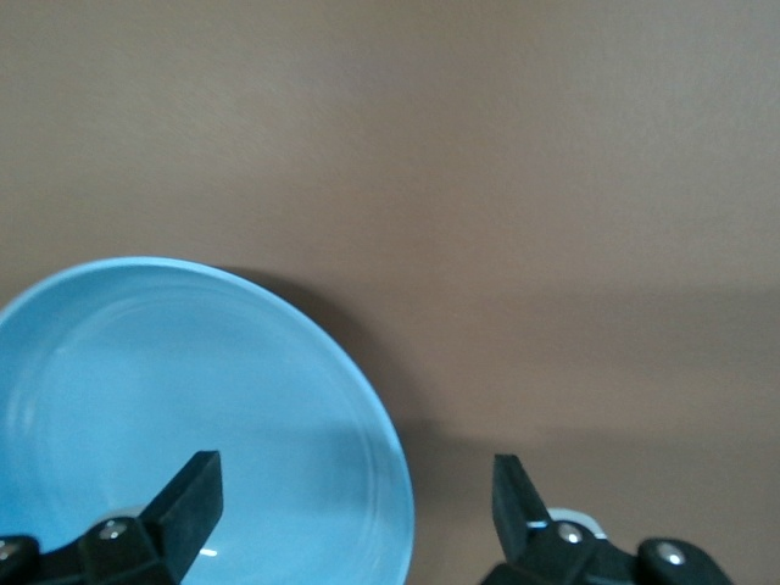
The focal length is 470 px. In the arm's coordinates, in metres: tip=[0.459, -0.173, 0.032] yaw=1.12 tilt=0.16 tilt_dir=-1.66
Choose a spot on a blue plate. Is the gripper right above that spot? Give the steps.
Blue plate: at (141, 362)
Spot straight below the gripper: (374, 432)
Gap right in the image: about -0.106 m
Gap up in the image: about 0.023 m
Image right, in the arm's axes = (cos(yaw), sin(yaw)) = (cos(1.12), sin(1.12)) = (0.436, 0.900)
Image up, in the arm's axes = (-sin(yaw), cos(yaw)) = (-0.900, 0.436)
Move = gap right * image right + gap up * image up = -0.106 * (0.436, 0.900) + 0.023 * (-0.900, 0.436) = (-0.067, -0.085) m
Goal = tip + move = (0.459, -0.173) + (-0.067, -0.085) = (0.392, -0.258) m
Distance to move = sqrt((-0.067)^2 + (-0.085)^2) = 0.108 m
Lined up (within 0.02 m)? 0.108 >= 0.02, so no
